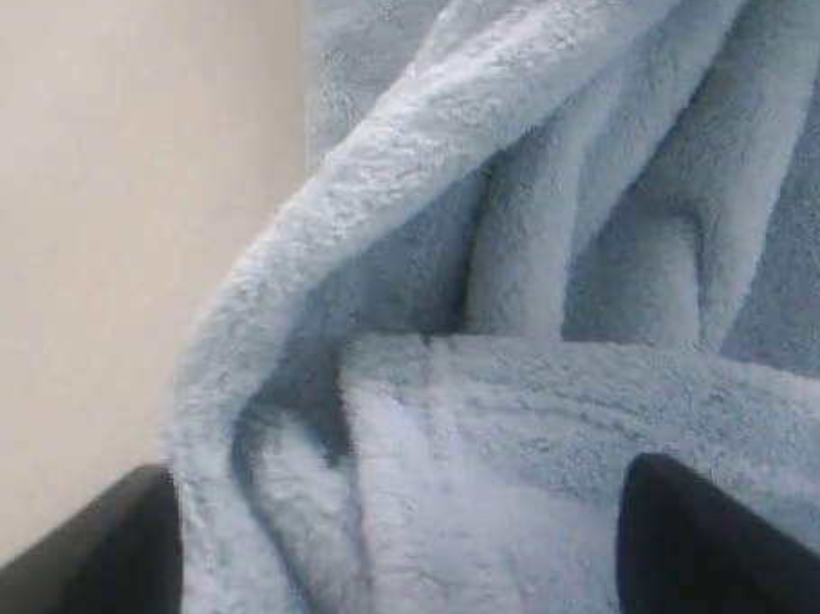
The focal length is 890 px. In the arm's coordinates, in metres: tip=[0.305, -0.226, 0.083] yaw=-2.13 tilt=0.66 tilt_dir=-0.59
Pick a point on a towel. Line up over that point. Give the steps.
Towel: at (640, 195)
Spot straight below the gripper: (397, 582)
Offset right in the image ~ 0.053 m
Offset up in the image ~ 0.081 m
Image right, in the arm's axes = (cos(yaw), sin(yaw)) = (cos(-2.13), sin(-2.13)) = (-0.531, -0.848)
Image up, in the arm's axes = (-sin(yaw), cos(yaw)) = (0.848, -0.531)
Move = offset right * image right + offset up * image up = 0.053 * (-0.531, -0.848) + 0.081 * (0.848, -0.531) = (0.041, -0.088) m
New position = tip + move = (0.305, -0.226) + (0.041, -0.088) = (0.346, -0.314) m
Distance to move = sqrt(0.041**2 + (-0.088)**2) = 0.097 m
Lined up before the move (within 0.02 m)? 0.097 >= 0.02, so no
